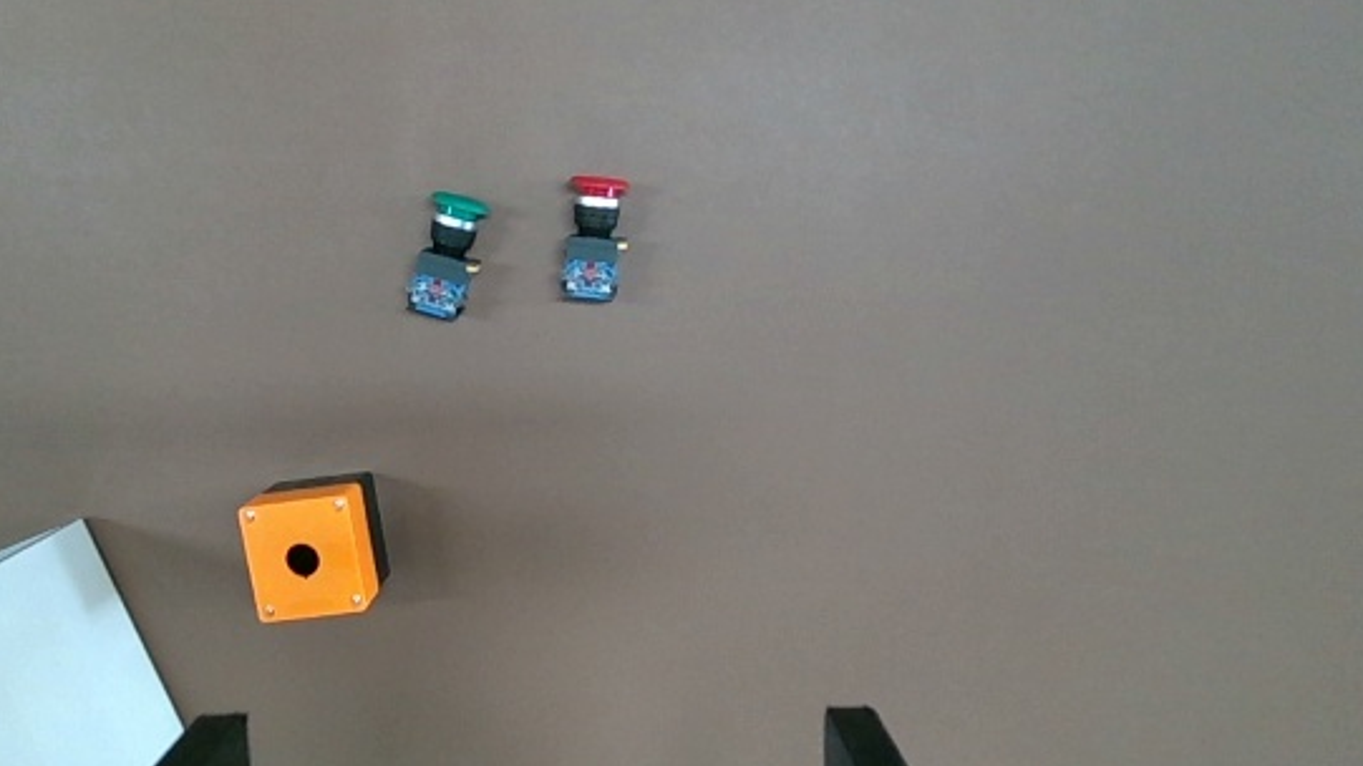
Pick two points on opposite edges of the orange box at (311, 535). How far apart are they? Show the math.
Real span ≈ 8.8 cm
Endpoints: (303, 481), (325, 616)
Span in pixels = √((325 - 303)² + (616 - 481)²) = 137 px
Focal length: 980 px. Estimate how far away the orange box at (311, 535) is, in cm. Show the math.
Depth = focal length · real span / span in pixels = 980 · 8.8 / 137 = 62.9 cm
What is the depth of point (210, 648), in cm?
70.1
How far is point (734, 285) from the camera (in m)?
0.649
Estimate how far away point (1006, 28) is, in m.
0.617
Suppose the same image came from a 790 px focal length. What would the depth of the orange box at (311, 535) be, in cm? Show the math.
Depth = focal length · real span / span in pixels = 790 · 8.8 / 137 = 50.7 cm
